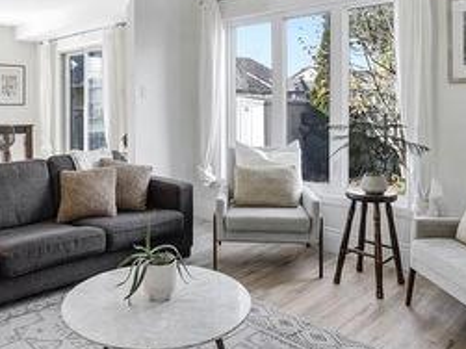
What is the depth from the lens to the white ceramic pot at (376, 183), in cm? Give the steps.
Edges: (359, 184), (389, 184)
True span parallel to the image plane ≈ 19.9 cm
Span in pixels = 389 - 359 = 30 px
Focal length ≈ 470 px
Depth = focal length · true span / span in pixels = 470 · 19.9 / 30 = 311.8 cm
